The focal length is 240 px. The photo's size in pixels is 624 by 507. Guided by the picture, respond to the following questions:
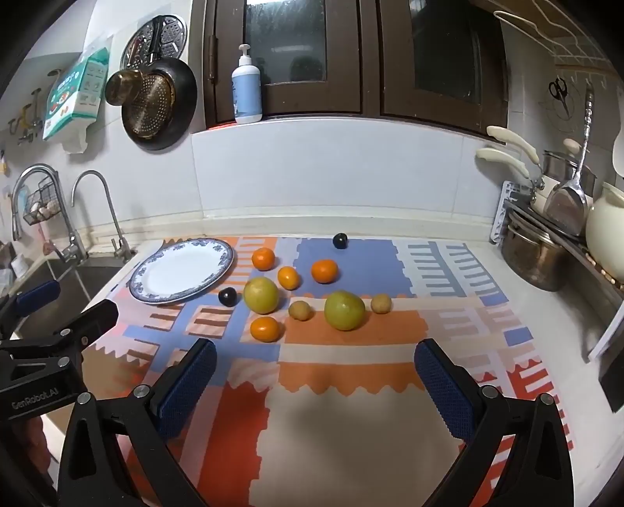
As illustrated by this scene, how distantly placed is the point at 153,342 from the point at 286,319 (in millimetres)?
191

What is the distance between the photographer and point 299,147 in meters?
0.431

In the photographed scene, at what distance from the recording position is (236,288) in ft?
1.192

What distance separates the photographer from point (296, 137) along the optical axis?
420mm

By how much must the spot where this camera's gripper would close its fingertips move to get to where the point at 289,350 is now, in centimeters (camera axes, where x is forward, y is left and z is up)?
(13.5, 3.2, -5.8)

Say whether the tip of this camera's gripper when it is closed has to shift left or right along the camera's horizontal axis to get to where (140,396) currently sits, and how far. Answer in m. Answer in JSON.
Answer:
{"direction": "left", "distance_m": 0.061}

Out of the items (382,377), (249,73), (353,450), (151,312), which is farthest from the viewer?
(249,73)

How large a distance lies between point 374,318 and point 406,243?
228 mm

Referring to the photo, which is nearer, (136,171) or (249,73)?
(249,73)

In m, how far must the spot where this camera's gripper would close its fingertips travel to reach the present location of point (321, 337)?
0.159

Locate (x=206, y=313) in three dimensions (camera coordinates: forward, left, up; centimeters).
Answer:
(31.4, 15.5, -6.4)

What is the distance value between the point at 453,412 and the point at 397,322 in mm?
242

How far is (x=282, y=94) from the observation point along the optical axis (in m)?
0.422

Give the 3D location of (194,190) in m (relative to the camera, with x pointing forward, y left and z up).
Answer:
(0.486, 0.281, 0.179)

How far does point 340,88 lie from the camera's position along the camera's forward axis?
1.341 feet

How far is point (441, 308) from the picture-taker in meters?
0.314

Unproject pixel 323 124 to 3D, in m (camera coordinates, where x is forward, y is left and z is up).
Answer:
(0.402, -0.015, 0.276)

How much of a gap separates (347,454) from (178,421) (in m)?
0.167

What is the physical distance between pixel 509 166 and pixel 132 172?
94.1 cm

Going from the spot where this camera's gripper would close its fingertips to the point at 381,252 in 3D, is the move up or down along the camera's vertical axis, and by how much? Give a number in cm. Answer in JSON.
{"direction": "up", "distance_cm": 6.6}

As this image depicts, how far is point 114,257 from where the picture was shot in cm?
49.5

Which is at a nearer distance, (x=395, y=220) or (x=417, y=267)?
(x=417, y=267)

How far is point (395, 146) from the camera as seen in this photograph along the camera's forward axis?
41.7 cm

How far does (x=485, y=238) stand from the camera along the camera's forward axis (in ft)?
1.602

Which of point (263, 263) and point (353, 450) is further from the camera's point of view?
point (263, 263)

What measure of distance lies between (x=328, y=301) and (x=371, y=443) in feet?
0.555

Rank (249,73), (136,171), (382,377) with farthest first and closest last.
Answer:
(136,171)
(249,73)
(382,377)
